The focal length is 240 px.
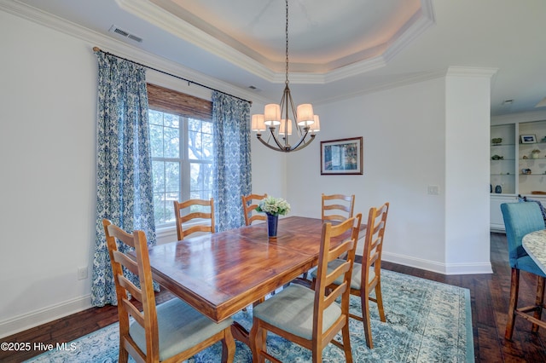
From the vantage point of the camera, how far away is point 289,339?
139 cm

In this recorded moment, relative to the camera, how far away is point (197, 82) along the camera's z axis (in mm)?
3289

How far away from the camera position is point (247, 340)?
64.2 inches

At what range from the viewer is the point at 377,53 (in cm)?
320

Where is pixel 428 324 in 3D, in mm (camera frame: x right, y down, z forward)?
(1368, 1256, 2102)

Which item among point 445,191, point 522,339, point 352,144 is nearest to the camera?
point 522,339

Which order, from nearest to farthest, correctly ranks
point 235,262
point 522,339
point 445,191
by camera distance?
point 235,262, point 522,339, point 445,191

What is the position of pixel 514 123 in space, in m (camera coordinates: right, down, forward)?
(5.33, -1.27, 5.29)

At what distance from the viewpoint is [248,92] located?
404 cm

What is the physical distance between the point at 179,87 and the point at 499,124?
6782 mm

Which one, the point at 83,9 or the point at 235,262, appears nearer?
the point at 235,262

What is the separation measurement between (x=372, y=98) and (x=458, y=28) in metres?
1.54

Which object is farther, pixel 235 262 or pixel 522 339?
pixel 522 339

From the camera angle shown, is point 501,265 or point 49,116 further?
point 501,265

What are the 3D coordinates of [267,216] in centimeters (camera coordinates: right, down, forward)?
(-5, 31, 210)

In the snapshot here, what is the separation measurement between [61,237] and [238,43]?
115 inches

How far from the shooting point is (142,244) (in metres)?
1.05

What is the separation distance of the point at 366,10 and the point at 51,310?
13.7ft

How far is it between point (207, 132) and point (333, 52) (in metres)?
2.14

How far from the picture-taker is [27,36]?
2072 mm

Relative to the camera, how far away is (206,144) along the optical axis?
3559 millimetres

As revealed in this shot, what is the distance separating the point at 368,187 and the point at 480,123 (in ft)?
5.46

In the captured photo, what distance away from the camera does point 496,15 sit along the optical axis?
2.11 metres
